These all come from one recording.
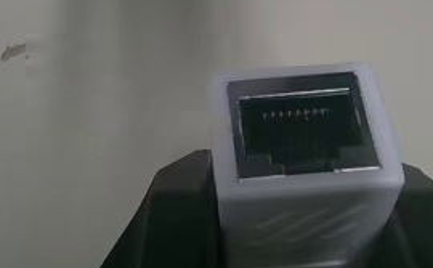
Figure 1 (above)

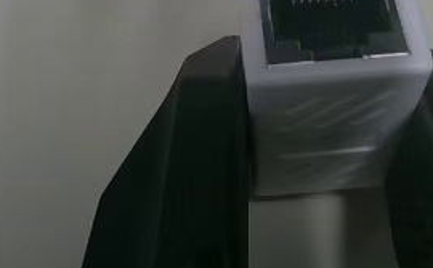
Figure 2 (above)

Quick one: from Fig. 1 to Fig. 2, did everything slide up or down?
up
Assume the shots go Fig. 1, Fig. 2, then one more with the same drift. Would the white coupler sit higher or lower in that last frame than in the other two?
higher
